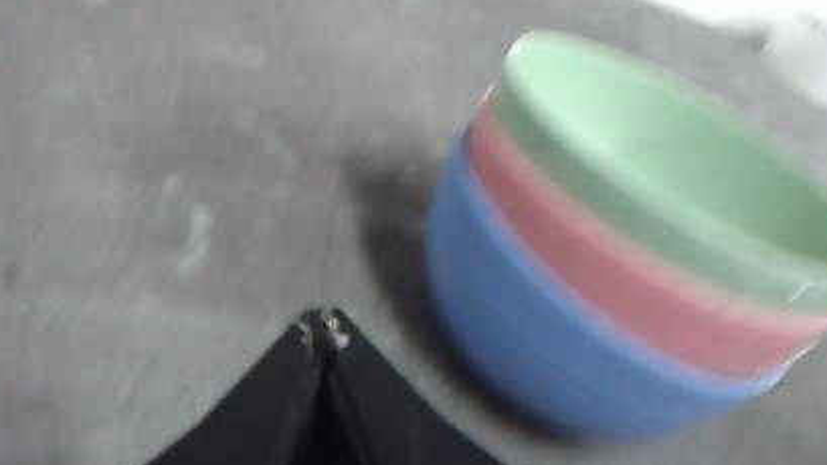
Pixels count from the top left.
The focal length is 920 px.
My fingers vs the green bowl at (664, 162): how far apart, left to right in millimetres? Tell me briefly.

I'd say 157 millimetres to the right.

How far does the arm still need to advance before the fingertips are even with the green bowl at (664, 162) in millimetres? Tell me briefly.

Something like 280 millimetres.

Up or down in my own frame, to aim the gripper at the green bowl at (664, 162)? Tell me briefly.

It's down.

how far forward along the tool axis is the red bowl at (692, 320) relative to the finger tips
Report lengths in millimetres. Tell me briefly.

Roughly 140 millimetres ahead of the tips.

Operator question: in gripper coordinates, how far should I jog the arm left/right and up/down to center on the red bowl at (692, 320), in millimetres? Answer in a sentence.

Move the gripper 117 millimetres to the right and 79 millimetres down.

